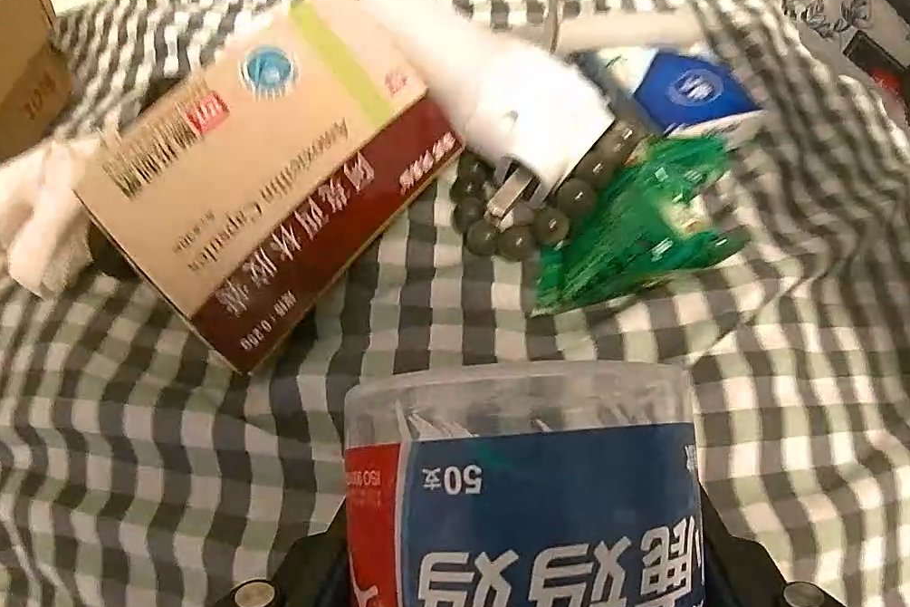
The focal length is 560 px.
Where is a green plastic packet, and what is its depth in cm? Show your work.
Pixel: (640, 225)
Endpoints: (612, 180), (651, 288)
Apparent size = √((651 − 612)² + (288 − 180)²) = 115 px
Actual size ≈ 3.6 cm
Distance = focal length × actual size ÷ apparent size = 560 × 3.6 ÷ 115 = 17.5 cm
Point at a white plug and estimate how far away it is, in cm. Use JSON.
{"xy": [513, 98], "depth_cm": 16.6}
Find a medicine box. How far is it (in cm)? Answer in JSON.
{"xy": [260, 179], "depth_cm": 13.6}
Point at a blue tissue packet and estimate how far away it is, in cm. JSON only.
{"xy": [685, 89], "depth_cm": 20.6}
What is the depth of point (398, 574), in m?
0.070
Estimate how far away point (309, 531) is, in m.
0.132
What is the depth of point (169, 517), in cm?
12.6
